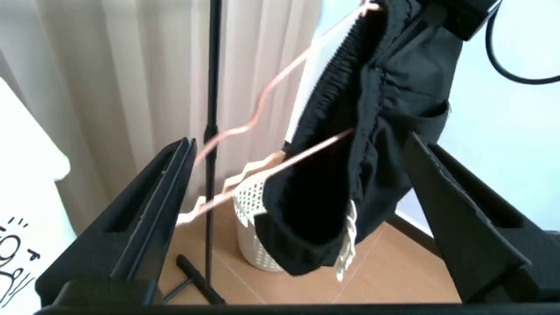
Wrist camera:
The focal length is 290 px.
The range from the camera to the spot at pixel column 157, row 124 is 102 cm.
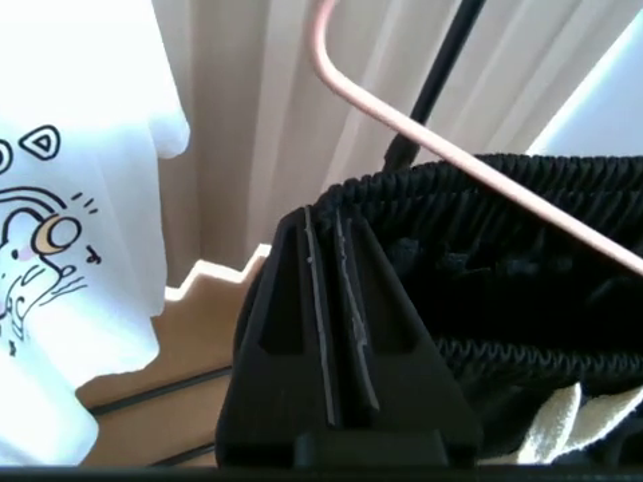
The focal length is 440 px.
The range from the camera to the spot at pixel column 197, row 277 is 127 cm.
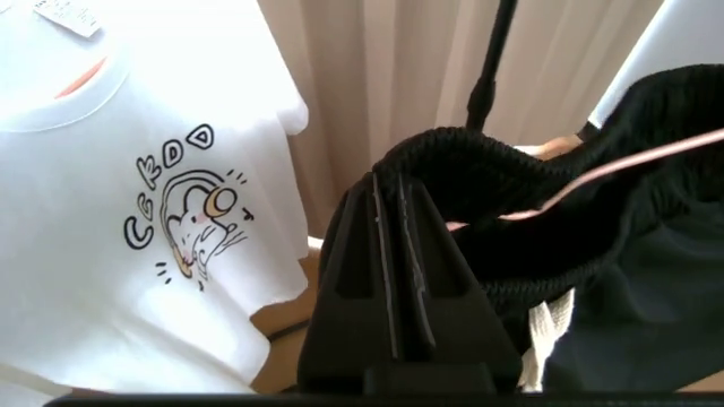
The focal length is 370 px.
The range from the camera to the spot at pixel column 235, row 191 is 54 cm.
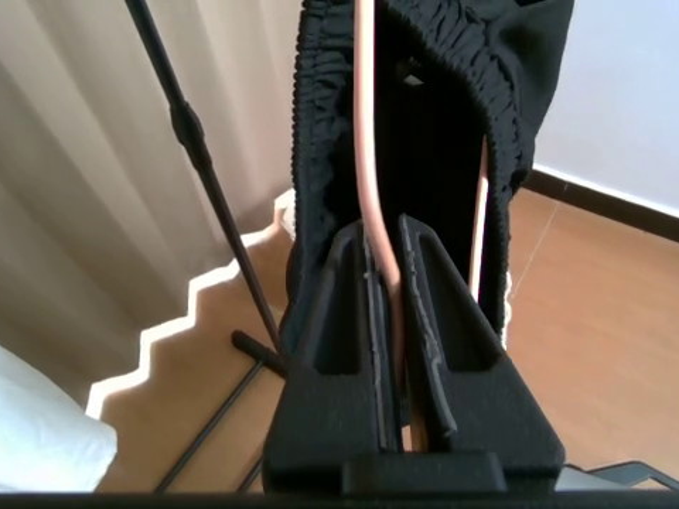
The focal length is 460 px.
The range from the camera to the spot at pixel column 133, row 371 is 128 cm.
